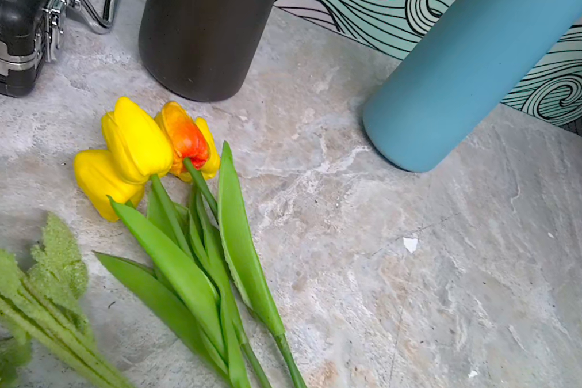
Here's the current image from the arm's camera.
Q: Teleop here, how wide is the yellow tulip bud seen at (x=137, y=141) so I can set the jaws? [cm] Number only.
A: 3.2
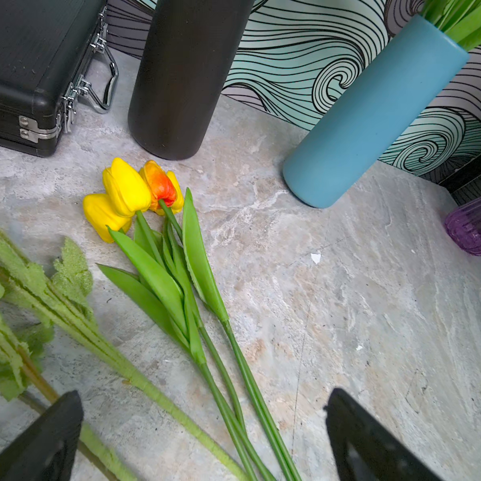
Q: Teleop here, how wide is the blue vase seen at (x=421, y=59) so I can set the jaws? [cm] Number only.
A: 8.3
